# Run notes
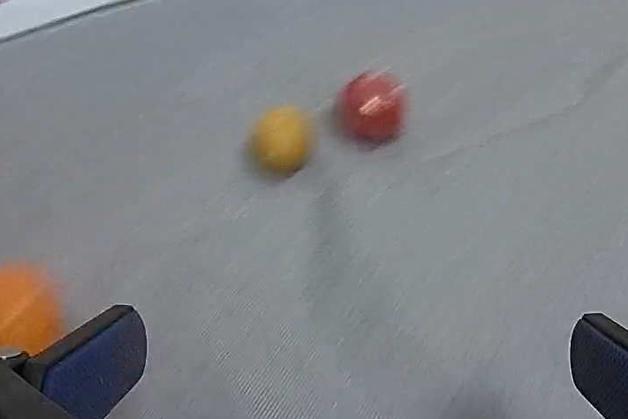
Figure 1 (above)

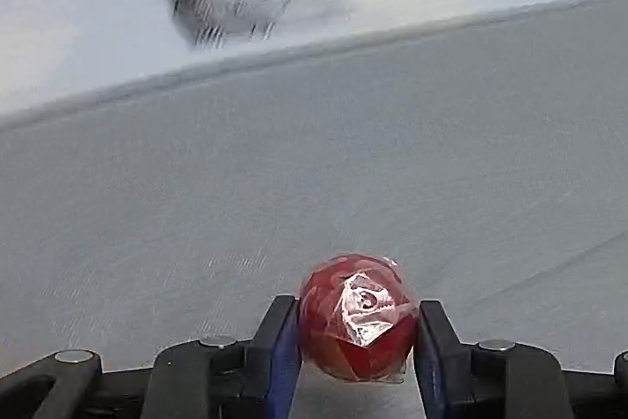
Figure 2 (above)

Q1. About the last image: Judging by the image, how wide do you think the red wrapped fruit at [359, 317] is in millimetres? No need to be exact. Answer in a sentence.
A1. That'd be about 23 mm.

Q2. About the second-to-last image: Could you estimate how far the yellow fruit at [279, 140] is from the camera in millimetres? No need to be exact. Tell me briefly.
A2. Around 266 mm.

